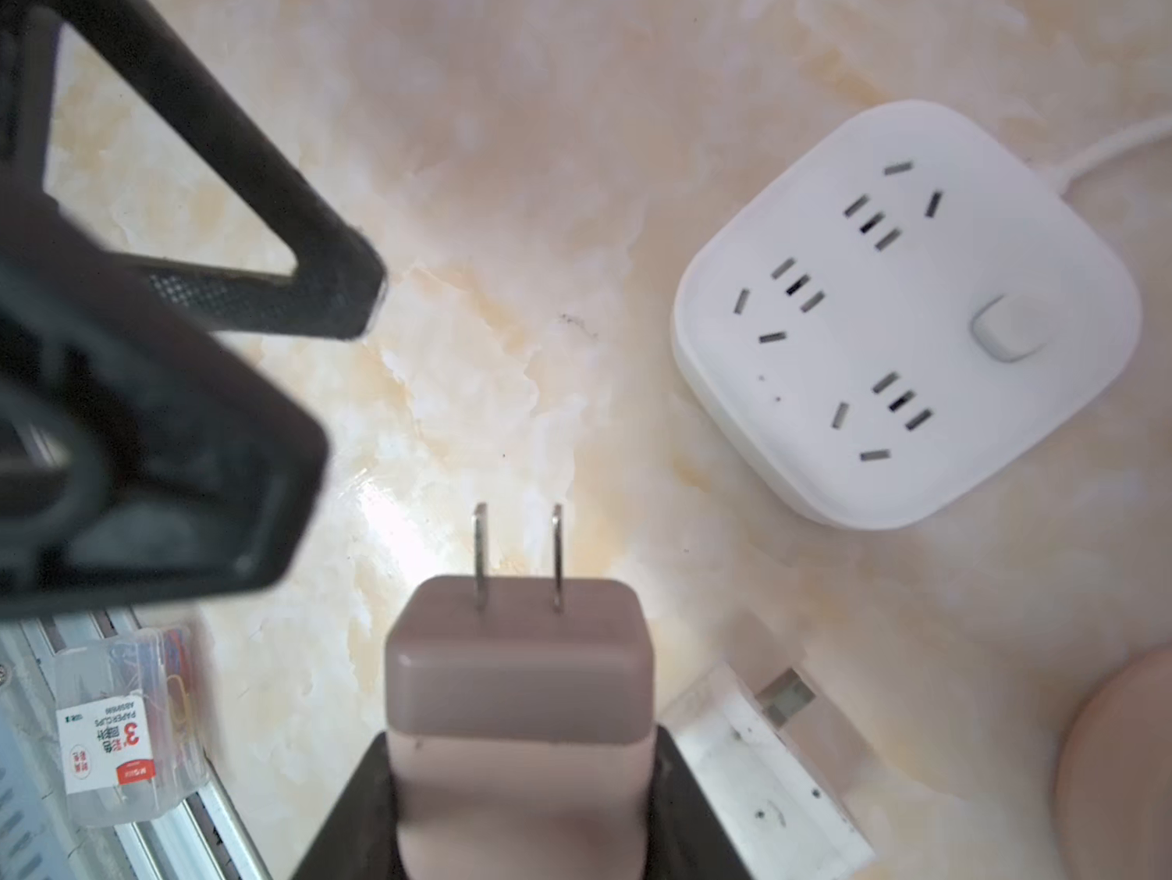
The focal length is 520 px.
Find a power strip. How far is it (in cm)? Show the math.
Pixel: (910, 318)
Opposite edges: (879, 107), (1102, 392)
Apparent size = sqrt((1102 - 879)^2 + (392 - 107)^2) = 362 px
True size: about 9.3 cm
Distance from the camera = focal length * true size / apparent size = 520 * 9.3 / 362 = 13.4 cm
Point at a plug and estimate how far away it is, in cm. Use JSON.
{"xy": [518, 667], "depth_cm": 7.3}
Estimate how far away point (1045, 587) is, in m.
0.159
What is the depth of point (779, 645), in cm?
17.7
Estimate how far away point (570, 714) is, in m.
0.073
